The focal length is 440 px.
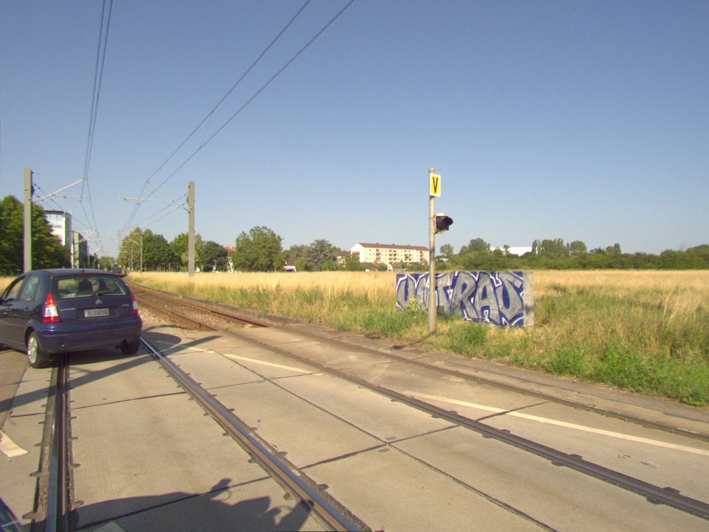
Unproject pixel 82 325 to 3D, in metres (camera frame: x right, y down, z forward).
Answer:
(-3.66, 0.78, 5.73)

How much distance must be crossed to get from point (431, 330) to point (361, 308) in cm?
456

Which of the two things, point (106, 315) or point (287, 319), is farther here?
point (287, 319)

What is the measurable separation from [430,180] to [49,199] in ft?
82.6

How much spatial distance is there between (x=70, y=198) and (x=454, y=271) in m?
24.4

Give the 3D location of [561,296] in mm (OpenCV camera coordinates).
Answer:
(5674, 810, 12596)

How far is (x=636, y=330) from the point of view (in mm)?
7246

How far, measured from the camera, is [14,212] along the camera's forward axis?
183 ft

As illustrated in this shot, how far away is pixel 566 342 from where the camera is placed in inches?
292

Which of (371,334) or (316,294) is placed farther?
(316,294)

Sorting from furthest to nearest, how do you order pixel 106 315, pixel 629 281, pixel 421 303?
pixel 629 281, pixel 421 303, pixel 106 315

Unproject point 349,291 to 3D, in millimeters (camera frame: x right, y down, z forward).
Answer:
(-168, 723, 13063)

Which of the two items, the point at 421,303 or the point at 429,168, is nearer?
the point at 429,168

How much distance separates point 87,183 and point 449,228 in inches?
1003

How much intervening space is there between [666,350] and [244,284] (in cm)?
1429

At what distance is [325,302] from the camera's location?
1241cm

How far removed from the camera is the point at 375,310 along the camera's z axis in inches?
467

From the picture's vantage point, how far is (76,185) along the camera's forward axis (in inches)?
997

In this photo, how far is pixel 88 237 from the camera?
59.6 meters

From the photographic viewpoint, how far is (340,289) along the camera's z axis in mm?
12976

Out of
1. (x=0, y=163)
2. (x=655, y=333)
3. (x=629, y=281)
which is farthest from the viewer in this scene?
(x=0, y=163)

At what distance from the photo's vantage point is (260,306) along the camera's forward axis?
15.5m

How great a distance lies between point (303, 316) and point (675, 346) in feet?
27.5
